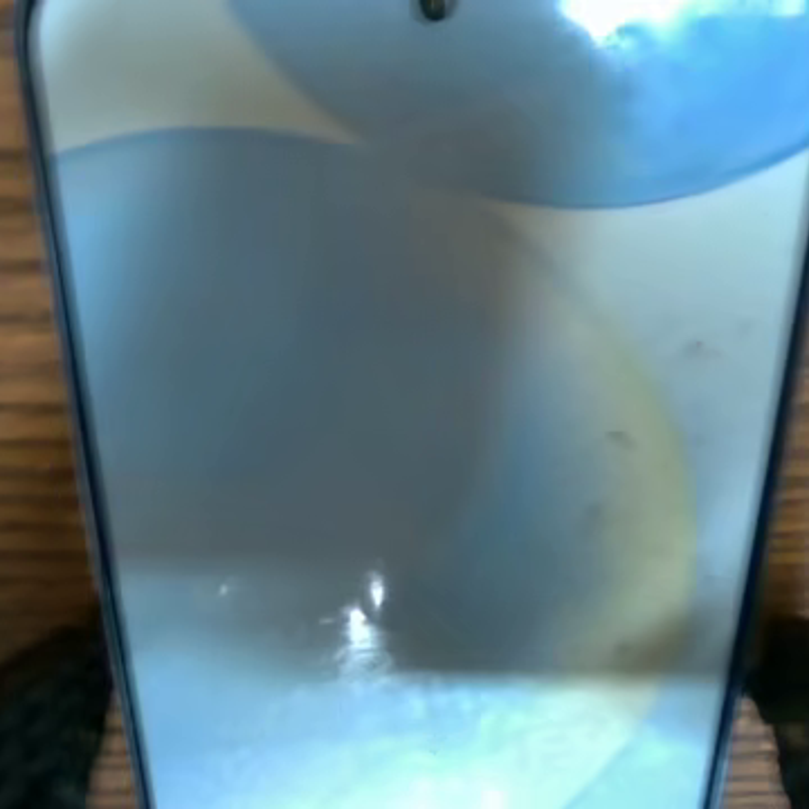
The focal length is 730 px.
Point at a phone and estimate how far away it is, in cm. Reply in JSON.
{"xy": [437, 223], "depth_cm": 7.1}
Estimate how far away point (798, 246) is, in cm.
7.3
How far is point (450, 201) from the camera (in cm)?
7.0
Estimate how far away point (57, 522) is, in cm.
9.0
